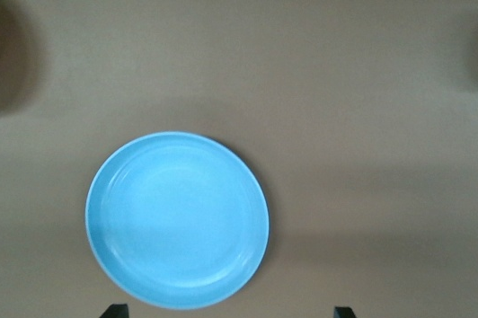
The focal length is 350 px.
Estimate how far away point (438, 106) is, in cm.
36.6
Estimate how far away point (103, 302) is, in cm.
42.1
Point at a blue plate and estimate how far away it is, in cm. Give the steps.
Pixel: (178, 217)
Opposite edges: (85, 220), (268, 220)
Apparent span = 268 - 85 = 183 px
Physical span: about 19.9 cm
Depth = focal length * physical span / apparent span = 350 * 19.9 / 183 = 38.1 cm
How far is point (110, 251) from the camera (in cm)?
39.2
